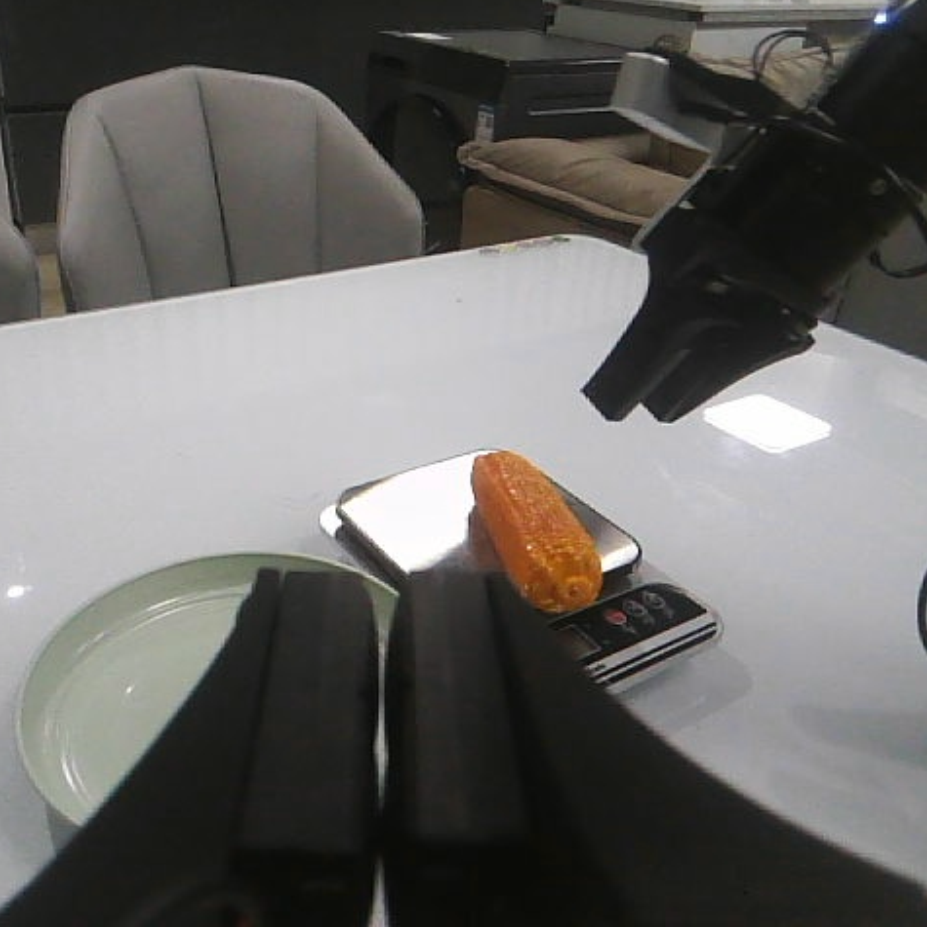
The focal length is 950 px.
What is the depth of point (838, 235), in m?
0.370
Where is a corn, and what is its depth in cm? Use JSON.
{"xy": [547, 551], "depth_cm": 46.8}
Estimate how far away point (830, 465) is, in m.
0.711
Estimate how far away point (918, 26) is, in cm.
34.7
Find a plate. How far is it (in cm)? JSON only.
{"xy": [121, 664], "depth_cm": 47.7}
